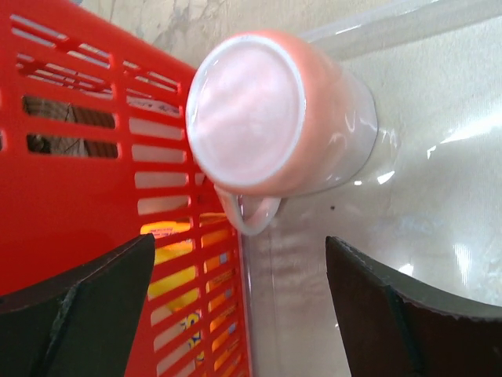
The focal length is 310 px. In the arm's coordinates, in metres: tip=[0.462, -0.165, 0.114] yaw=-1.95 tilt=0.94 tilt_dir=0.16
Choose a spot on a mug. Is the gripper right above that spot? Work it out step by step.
Mug: pixel (281, 122)
Where the gripper would land: (317, 216)
Offset right in the image ≈ 0.022 m (measured parallel to the ground, though from here the point appears left of the landing spot)
Offset up in the image ≈ 0.056 m
Image right, in the arm's axes = (cos(yaw), sin(yaw)) = (cos(-1.95), sin(-1.95)) = (-0.370, -0.929)
Image up, in the arm's axes = (-sin(yaw), cos(yaw)) = (0.929, -0.370)
Move = offset right * image right + offset up * image up = 0.022 * (-0.370, -0.929) + 0.056 * (0.929, -0.370) = (0.044, -0.041) m
Target = tip + move = (0.462, -0.165) + (0.044, -0.041) = (0.506, -0.206) m
Length of the move = sqrt(0.044^2 + (-0.041)^2) = 0.060 m
Lined up (within 0.02 m)? 0.060 >= 0.02, so no
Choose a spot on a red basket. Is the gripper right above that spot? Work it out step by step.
Red basket: pixel (124, 174)
Where the gripper would land: (317, 216)
Offset right in the image ≈ -0.054 m
Offset up in the image ≈ 0.032 m
Image right, in the arm's axes = (cos(yaw), sin(yaw)) = (cos(-1.95), sin(-1.95)) = (-0.370, -0.929)
Image up, in the arm's axes = (-sin(yaw), cos(yaw)) = (0.929, -0.370)
Move = offset right * image right + offset up * image up = -0.054 * (-0.370, -0.929) + 0.032 * (0.929, -0.370) = (0.050, 0.038) m
Target = tip + move = (0.462, -0.165) + (0.050, 0.038) = (0.512, -0.127) m
Length of the move = sqrt(0.050^2 + 0.038^2) = 0.063 m
Lined up (within 0.02 m)? 0.063 >= 0.02, so no
